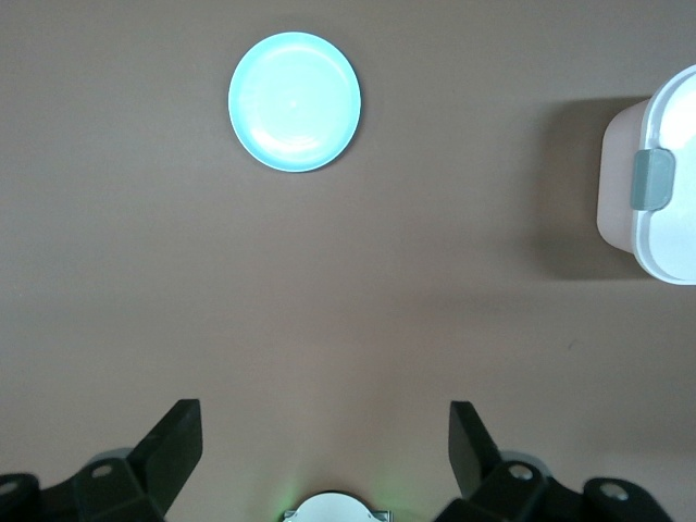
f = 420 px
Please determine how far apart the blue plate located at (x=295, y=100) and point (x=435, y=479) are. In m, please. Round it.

0.64

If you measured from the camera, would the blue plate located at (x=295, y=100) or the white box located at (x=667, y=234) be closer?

white box

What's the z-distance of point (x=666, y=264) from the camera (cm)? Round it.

47

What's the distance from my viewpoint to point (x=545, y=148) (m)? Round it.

0.60

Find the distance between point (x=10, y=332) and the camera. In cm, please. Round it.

69

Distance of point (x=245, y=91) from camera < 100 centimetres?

Yes

